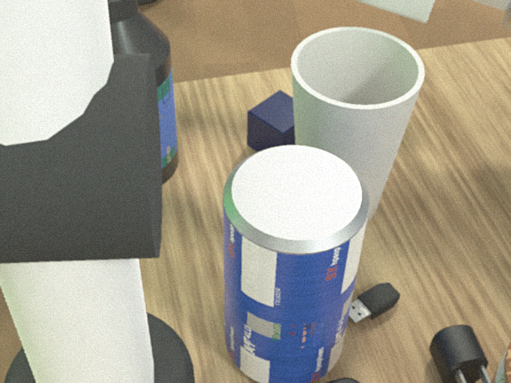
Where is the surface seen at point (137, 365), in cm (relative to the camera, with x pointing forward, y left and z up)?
(33.9, 5.2, -7.7)

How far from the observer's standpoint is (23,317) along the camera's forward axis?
294mm

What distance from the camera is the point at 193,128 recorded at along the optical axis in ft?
1.808

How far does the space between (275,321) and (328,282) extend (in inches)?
1.42

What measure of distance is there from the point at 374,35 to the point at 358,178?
132mm

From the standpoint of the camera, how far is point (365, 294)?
0.444 meters

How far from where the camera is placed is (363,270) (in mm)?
467

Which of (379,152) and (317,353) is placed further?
(379,152)

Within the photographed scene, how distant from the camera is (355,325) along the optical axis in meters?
0.435

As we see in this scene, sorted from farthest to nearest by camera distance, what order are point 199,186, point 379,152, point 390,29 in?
point 390,29
point 199,186
point 379,152

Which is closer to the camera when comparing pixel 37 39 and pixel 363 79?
pixel 37 39

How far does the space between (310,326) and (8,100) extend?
19.7 centimetres

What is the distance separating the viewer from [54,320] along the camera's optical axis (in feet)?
0.946

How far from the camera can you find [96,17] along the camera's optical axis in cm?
22.6

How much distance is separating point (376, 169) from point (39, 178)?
0.254m

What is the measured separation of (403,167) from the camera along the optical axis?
1.735 feet

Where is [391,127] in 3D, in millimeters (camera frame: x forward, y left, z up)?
(420, -74, 35)
